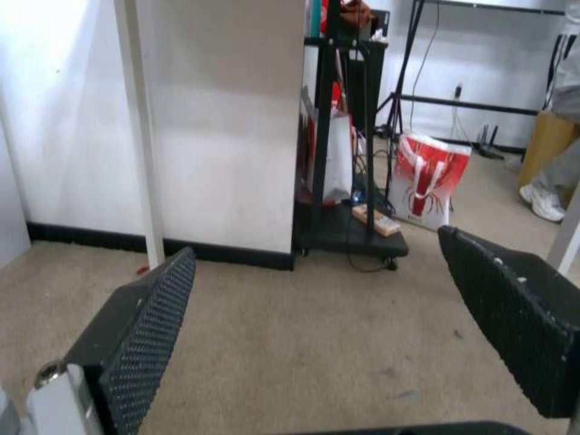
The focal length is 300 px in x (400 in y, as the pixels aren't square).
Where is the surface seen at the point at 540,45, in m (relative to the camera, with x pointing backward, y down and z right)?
(-2.563, -1.176, 2.188)

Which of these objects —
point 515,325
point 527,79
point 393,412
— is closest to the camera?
point 515,325

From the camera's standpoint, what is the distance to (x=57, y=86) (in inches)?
33.00

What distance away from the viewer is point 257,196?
91.7 centimetres

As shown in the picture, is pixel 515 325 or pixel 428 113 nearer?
pixel 515 325

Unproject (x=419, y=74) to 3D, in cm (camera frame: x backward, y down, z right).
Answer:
(-270.0, -103.2, 118.5)

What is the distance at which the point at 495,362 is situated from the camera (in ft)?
2.50

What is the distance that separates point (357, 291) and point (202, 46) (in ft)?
2.33

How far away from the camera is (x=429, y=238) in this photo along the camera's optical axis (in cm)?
127.3

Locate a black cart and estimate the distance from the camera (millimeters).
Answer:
[356, 229], 1098 millimeters

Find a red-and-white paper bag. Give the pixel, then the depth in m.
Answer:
[425, 182], 1.269 m

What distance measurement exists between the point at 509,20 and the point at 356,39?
249.3 cm

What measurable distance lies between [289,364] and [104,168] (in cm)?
72.6

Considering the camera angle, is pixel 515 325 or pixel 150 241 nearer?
pixel 515 325

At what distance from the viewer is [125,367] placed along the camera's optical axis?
7.1 cm

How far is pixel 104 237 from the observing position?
3.216ft

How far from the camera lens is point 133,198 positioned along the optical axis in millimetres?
940

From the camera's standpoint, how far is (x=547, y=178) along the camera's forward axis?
1.58 meters

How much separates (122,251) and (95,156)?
246mm
